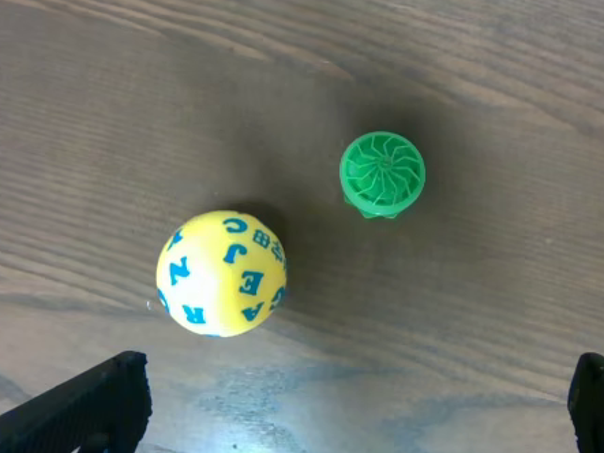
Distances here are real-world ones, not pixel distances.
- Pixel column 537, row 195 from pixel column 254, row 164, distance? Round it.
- about 19 centimetres
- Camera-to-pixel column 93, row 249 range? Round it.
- about 28 centimetres
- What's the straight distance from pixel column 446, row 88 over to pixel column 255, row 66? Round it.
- about 13 centimetres
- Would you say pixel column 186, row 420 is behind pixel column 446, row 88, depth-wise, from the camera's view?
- nope
